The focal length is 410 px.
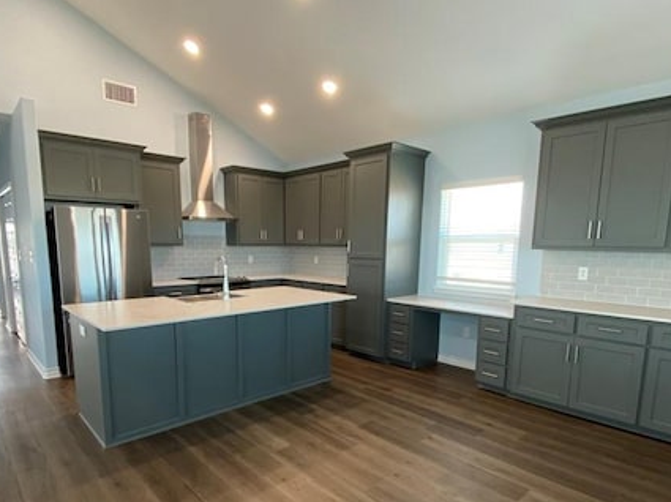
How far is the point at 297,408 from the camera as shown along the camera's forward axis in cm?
351

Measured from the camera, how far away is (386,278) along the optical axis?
493 cm

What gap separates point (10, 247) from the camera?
545cm

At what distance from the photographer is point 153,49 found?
533 centimetres

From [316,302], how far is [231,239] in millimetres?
2979

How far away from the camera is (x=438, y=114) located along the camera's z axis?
16.0 feet

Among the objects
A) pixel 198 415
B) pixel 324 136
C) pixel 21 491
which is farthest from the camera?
pixel 324 136

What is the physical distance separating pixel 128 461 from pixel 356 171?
3.90m

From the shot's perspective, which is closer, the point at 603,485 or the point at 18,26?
the point at 603,485

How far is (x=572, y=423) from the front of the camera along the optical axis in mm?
3369

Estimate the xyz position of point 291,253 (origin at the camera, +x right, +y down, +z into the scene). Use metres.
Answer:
(-0.79, 0.08, 7.14)

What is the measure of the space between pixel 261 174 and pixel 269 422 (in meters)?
4.25

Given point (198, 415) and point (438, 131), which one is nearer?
point (198, 415)

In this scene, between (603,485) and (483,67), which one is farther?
(483,67)

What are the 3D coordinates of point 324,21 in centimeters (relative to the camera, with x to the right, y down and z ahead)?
(-13, -208, 410)

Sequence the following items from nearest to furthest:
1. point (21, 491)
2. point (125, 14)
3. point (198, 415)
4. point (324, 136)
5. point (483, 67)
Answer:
point (21, 491) → point (198, 415) → point (483, 67) → point (125, 14) → point (324, 136)

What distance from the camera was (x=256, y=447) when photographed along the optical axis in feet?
9.11

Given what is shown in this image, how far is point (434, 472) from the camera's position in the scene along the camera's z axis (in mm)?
2552

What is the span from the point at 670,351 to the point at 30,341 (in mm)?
6367

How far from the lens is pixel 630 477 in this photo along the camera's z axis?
259 centimetres

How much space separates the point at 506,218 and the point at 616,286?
1.24 metres

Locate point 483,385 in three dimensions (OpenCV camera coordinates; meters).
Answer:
(1.46, 1.36, 4.09)

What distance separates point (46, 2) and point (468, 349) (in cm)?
615
